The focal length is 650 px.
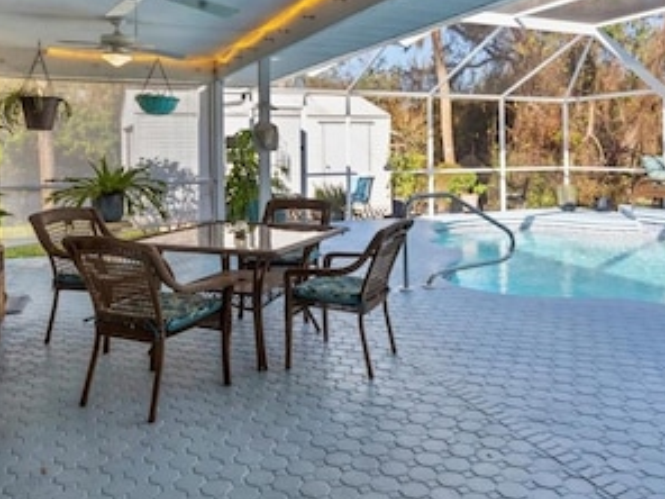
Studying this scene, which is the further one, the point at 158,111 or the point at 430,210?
the point at 430,210

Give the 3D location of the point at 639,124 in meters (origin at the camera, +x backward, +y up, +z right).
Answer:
(-11.25, 2.28, 5.59)

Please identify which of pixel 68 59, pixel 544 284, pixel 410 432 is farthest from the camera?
pixel 68 59

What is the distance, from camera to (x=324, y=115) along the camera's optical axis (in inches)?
464

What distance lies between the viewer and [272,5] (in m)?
5.77

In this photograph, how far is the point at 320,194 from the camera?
11.3 metres

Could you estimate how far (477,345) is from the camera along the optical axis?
4.30m

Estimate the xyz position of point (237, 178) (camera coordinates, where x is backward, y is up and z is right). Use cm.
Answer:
(-999, 113, -143)

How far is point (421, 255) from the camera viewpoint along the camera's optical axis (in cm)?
803

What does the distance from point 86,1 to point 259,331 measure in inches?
142

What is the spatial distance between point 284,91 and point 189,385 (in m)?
8.54

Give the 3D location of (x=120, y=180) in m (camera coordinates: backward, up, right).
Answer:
(-5.64, 0.61, -1.79)

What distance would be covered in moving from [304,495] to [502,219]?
348 inches

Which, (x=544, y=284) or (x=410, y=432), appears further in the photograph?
(x=544, y=284)

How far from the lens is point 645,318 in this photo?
15.7 feet

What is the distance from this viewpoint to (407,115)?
13.1m

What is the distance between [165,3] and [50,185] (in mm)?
3865

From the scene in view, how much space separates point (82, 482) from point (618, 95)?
10281 mm

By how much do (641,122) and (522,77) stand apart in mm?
2279

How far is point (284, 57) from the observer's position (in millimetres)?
7521

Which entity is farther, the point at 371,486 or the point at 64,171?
the point at 64,171

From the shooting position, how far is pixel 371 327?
187 inches

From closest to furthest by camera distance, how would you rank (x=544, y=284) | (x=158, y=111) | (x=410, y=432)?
(x=410, y=432)
(x=158, y=111)
(x=544, y=284)
